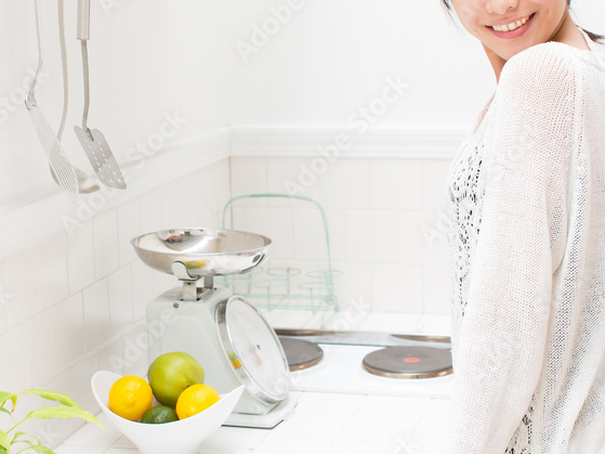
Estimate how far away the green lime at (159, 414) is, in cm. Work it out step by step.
Opposite edges: (140, 419), (178, 417)
Real size ≈ 5.7 cm
Size in pixels = √((178 - 140)² + (419 - 417)²) = 38 px
Focal length ≈ 1020 px
Distance from the camera = focal length × real size / size in pixels = 1020 × 5.7 / 38 = 153.0 cm
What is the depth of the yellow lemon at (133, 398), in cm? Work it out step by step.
Opposite edges: (131, 375), (131, 420)
Real size ≈ 7.0 cm
Size in pixels = 420 - 375 = 45 px
Distance from the camera = focal length × real size / size in pixels = 1020 × 7.0 / 45 = 158.7 cm
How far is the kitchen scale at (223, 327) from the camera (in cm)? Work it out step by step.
Opposite edges: (198, 228), (227, 425)
Real size ≈ 32.8 cm
Size in pixels = √((227 - 198)² + (425 - 228)²) = 199 px
Distance from the camera = focal length × real size / size in pixels = 1020 × 32.8 / 199 = 168.1 cm
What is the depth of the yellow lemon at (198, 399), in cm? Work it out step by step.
Opposite edges: (176, 412), (217, 391)
Real size ≈ 6.9 cm
Size in pixels = √((217 - 176)² + (412 - 391)²) = 46 px
Distance from the camera = focal length × real size / size in pixels = 1020 × 6.9 / 46 = 153.0 cm
